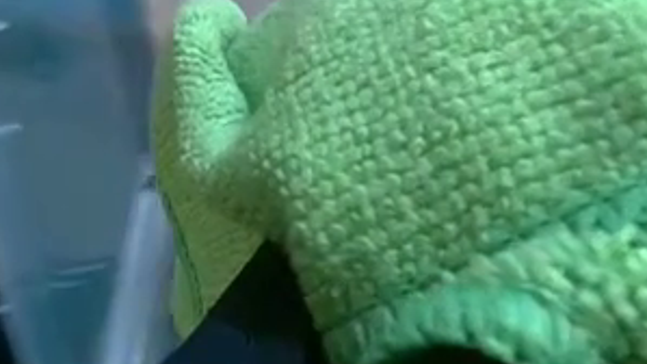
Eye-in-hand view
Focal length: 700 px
How far would I have to move to get from the point at (511, 62) to the point at (621, 221) in a straight line?
A: 0.010m B: 0.021m
Answer: B
For this image, is the camera closer to the point at (410, 345) or not, when compared with the point at (271, 254)?
A: Yes B: No
Answer: A
If I'm looking through this camera, how far away is the green towel at (568, 113)?
A: 0.040m B: 0.078m
Answer: B
Estimate the distance that separates the green towel at (568, 113) and the point at (327, 335).
A: 0.054m B: 0.035m
Answer: B
Say the depth of the point at (403, 156).
A: 0.043m B: 0.081m
Answer: B
Is the point at (327, 335) less than 0.04m out from the lens?
A: No B: Yes
Answer: A
Estimate depth: the point at (621, 221).
A: 0.072m B: 0.011m C: 0.039m D: 0.021m
Answer: A
What depth does the camera see the point at (511, 62) at?
A: 0.039m B: 0.082m C: 0.118m D: 0.057m
Answer: B
